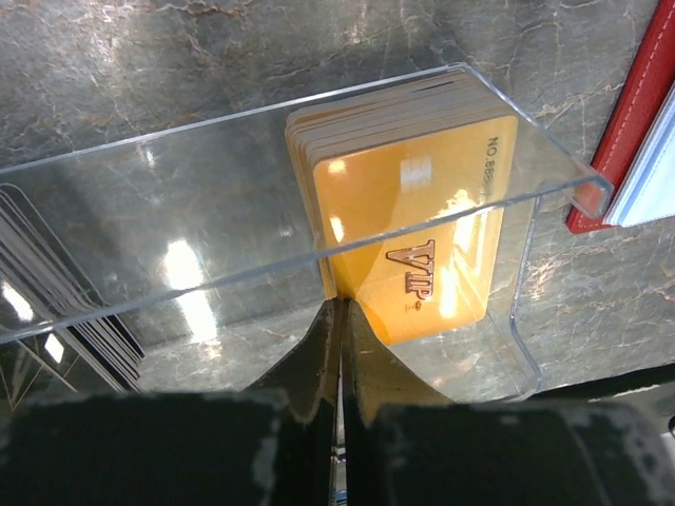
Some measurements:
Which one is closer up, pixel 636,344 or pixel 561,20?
pixel 561,20

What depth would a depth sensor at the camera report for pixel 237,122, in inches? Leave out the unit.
5.1

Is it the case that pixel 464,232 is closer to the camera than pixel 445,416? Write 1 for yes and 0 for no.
0

